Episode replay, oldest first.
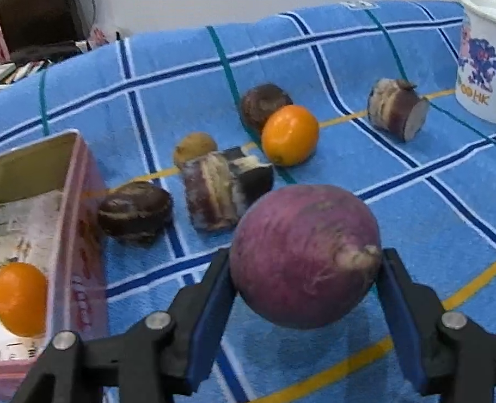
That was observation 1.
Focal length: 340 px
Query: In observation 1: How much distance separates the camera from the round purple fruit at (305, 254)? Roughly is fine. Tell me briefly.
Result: I'd say 9 centimeters.
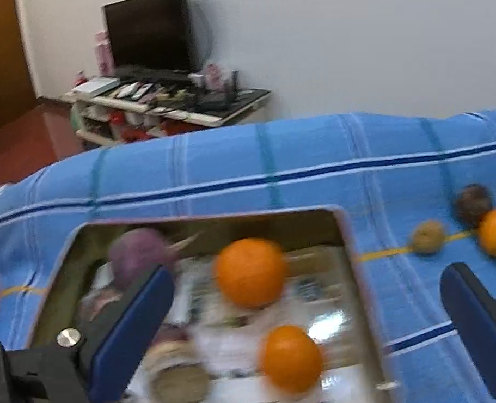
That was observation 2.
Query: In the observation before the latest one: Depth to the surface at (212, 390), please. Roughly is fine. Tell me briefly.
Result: 12 centimeters.
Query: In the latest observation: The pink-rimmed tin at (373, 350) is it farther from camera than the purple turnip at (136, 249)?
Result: no
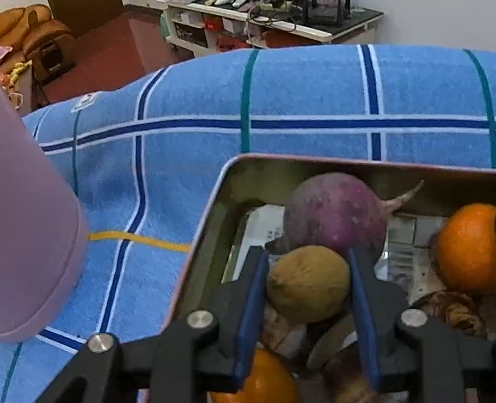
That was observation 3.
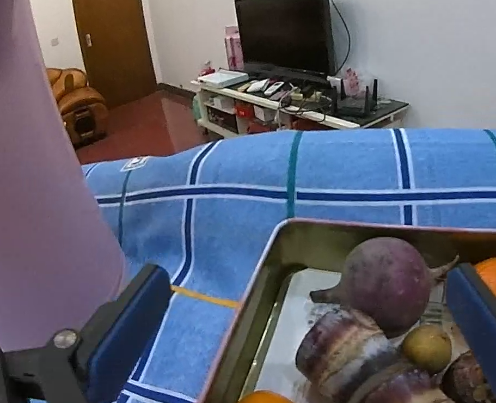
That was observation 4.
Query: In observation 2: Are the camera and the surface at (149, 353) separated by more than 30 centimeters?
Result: no
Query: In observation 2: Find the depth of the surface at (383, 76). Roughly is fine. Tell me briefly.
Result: 116 centimeters or so.
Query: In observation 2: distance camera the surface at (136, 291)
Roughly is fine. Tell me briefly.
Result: Depth: 10 centimeters.
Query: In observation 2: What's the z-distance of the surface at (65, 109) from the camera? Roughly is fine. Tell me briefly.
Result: The depth is 315 centimeters.
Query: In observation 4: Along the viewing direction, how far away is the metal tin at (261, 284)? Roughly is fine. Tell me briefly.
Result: Approximately 17 centimeters.
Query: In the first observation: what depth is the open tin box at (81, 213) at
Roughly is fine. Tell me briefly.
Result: It's roughly 17 centimeters from the lens.
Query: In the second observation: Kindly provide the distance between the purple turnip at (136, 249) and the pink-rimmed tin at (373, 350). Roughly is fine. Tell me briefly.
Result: Looks like 15 centimeters.
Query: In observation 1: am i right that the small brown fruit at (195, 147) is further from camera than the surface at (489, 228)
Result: yes
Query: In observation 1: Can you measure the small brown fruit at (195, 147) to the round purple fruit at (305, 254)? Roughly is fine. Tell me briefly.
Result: Straight line: 14 centimeters.
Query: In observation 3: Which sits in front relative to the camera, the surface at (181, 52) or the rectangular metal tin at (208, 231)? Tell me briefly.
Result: The rectangular metal tin at (208, 231) is closer to the camera.
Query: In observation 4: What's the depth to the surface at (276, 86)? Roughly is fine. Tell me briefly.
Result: Maybe 174 centimeters.
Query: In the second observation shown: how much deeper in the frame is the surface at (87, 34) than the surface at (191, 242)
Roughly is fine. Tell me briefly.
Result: The gap is 196 centimeters.
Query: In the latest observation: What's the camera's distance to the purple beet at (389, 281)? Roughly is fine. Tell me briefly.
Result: I'd say 14 centimeters.
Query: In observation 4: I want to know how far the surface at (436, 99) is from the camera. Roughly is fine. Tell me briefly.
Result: 121 centimeters or so.
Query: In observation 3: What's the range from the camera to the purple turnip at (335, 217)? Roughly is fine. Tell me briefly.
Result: It's roughly 13 centimeters from the lens.
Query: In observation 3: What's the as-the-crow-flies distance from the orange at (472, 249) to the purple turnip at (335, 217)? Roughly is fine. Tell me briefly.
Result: Approximately 7 centimeters.
